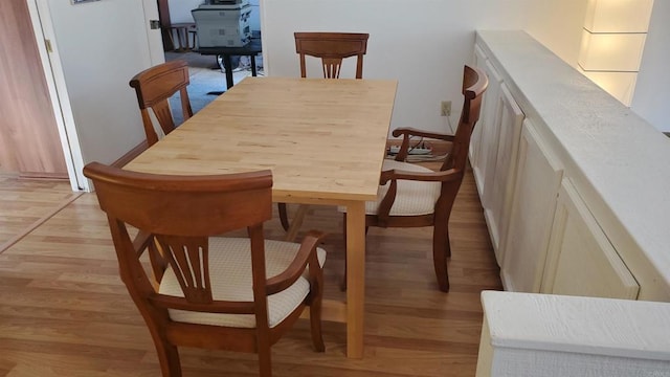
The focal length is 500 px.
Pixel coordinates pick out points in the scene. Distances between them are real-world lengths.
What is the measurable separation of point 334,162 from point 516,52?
5.01 ft

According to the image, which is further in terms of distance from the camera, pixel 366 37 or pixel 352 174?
pixel 366 37

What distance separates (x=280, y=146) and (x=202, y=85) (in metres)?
4.62

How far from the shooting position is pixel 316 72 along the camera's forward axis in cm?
382

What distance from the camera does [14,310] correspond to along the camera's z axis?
7.19 feet

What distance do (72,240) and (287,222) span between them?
46.0 inches

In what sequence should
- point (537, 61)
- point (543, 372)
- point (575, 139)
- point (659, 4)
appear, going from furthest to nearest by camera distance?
point (659, 4) → point (537, 61) → point (575, 139) → point (543, 372)

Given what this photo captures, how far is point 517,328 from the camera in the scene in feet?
2.44

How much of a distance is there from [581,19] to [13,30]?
12.0ft

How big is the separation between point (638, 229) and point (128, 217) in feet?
3.54

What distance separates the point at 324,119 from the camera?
213 centimetres

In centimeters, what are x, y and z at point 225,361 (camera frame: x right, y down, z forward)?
(-41, 65, 189)

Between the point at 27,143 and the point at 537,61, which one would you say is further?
the point at 27,143

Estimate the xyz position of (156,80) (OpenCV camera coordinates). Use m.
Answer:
(-0.77, -0.47, 2.17)

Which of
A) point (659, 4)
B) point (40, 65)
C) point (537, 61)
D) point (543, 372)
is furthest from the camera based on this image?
point (659, 4)

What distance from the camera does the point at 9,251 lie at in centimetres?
264

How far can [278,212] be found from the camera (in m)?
2.87

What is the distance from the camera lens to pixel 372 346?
6.36 ft

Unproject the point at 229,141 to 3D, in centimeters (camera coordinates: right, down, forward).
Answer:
(-40, -18, 189)

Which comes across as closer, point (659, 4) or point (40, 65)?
point (40, 65)

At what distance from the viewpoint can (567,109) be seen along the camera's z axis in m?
1.72

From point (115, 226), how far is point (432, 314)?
4.49 feet

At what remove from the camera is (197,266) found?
1.22 meters
